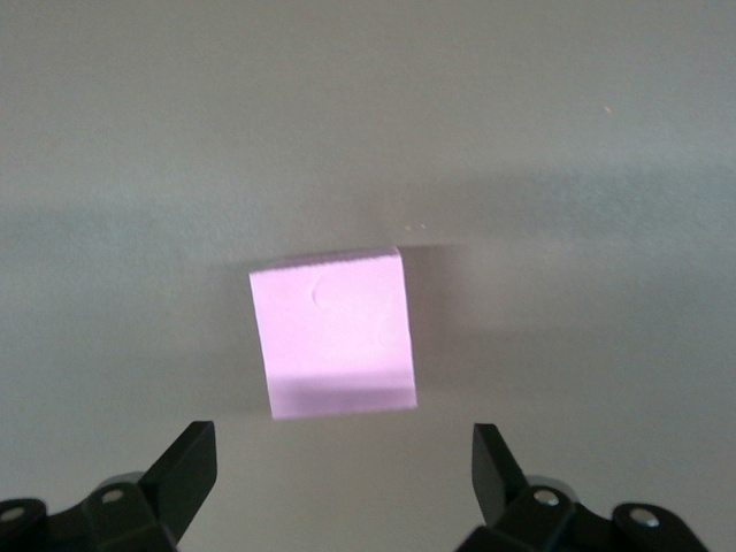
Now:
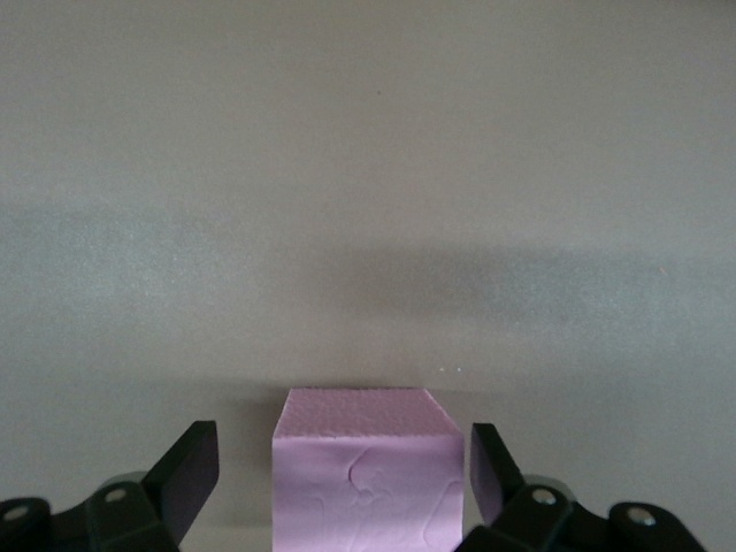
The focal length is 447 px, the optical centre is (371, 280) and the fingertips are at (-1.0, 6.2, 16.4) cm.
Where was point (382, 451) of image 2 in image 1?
[337, 276]
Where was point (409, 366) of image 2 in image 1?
[379, 228]
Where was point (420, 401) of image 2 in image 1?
[383, 250]
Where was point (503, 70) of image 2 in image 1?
out of view
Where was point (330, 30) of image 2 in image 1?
out of view
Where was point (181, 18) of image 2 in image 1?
out of view
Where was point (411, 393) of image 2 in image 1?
[379, 249]
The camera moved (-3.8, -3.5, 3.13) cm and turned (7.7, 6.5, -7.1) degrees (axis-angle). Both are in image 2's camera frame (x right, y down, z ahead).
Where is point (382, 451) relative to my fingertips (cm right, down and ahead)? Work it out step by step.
Match in image 1: (337, 276)
Lens distortion: small
Without the rotation = (337, 276) rotated by (-7.7, -6.5, 7.1) degrees = (282, 329)
Parallax in y = 329 - 451 = -122 px
Pixels from centre = 329 - 280 = 49 px
Depth = (focal length * move down - pixels from centre * move ahead) / parallax = (447 * (-3.5) - 49 * 3.13) / (-122) = (-1564.5 - 153.37) / (-122) = -1717.87 / (-122) = 14.1 cm
Right of the camera = (x - centre x) * depth / focal length = (382 - 371) * 14.1 / 447 = 0.3 cm
Down from the camera = (y - centre y) * depth / focal length = (451 - 280) * 14.1 / 447 = 5.4 cm
Offset = (right, down, depth) - fingertips = (0.3, 5.4, 14.1) - (-1.0, 6.2, 16.4) = (1.3, -0.8, -2.3) cm
Between the fingers? maybe
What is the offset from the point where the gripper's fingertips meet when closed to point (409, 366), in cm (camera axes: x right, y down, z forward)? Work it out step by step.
Match in image 1: (379, 228)
Lens distortion: small
Without the rotation = (379, 228) rotated by (-7.7, -6.5, 7.1) degrees = (331, 286)
Parallax in y = 286 - 366 = -80 px
Pixels from centre = 286 - 280 = 6 px
Depth = (focal length * move down - pixels from centre * move ahead) / parallax = (447 * (-3.5) - 6 * 3.13) / (-80) = (-1564.5 - 18.78) / (-80) = -1583.28 / (-80) = 19.8 cm
Right of the camera = (x - centre x) * depth / focal length = (409 - 371) * 19.8 / 447 = 1.7 cm
Down from the camera = (y - centre y) * depth / focal length = (366 - 280) * 19.8 / 447 = 3.8 cm
Offset = (right, down, depth) - fingertips = (1.7, 3.8, 19.8) - (-1.0, 6.2, 16.4) = (2.7, -2.4, 3.4) cm
Between the fingers? no
